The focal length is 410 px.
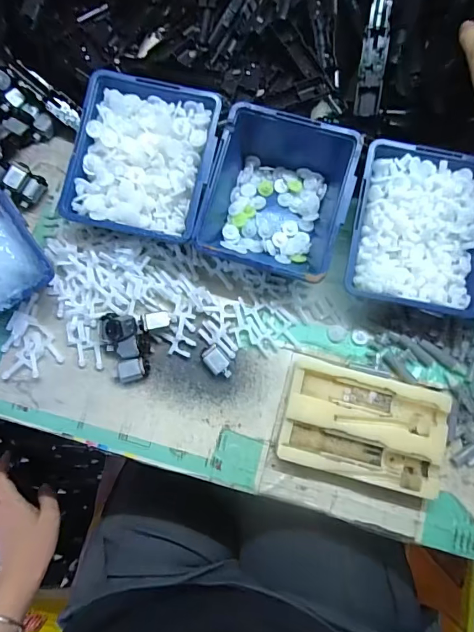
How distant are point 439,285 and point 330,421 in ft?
0.509

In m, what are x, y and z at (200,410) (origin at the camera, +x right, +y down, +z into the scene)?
(-0.033, 0.087, 0.374)

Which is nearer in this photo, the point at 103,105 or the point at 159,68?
the point at 103,105

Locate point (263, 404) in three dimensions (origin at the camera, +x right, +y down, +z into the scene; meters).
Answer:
(0.024, 0.082, 0.377)

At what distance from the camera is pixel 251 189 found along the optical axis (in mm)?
413

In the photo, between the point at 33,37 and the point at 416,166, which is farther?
the point at 33,37

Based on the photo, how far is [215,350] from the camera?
0.371 m

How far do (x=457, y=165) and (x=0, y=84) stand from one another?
0.439 meters

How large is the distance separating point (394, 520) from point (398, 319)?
0.179 metres

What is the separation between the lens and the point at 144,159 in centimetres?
37.4

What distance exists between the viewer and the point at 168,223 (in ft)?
1.215

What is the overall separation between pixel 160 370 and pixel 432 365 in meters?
0.256

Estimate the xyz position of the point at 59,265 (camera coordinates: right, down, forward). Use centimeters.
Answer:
(-16.9, -4.8, 38.8)

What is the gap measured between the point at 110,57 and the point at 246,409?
0.397 meters

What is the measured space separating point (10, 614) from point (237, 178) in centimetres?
48.0

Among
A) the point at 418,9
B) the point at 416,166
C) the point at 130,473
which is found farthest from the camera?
the point at 130,473

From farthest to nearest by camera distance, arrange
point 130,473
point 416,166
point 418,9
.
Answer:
point 130,473, point 418,9, point 416,166

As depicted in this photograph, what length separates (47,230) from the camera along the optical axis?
1.336 ft

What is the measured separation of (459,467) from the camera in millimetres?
367

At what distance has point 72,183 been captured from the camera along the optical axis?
0.366 metres

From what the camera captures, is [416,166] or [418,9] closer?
[416,166]

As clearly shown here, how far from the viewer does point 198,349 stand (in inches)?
15.05

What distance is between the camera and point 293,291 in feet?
1.294
